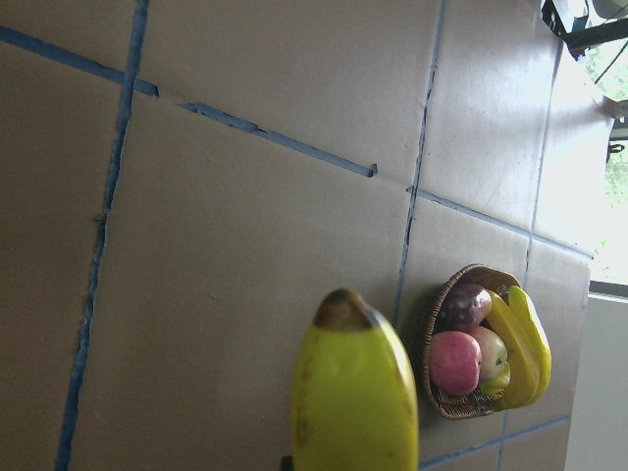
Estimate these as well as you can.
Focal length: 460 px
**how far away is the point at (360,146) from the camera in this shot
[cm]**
about 54.7 cm

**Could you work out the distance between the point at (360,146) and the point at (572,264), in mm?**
about 779 mm

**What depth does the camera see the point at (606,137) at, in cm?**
about 116.6 cm

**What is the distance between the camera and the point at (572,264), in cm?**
about 107.0 cm

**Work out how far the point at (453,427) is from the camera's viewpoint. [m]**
about 0.746 m

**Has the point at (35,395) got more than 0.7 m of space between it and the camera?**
no

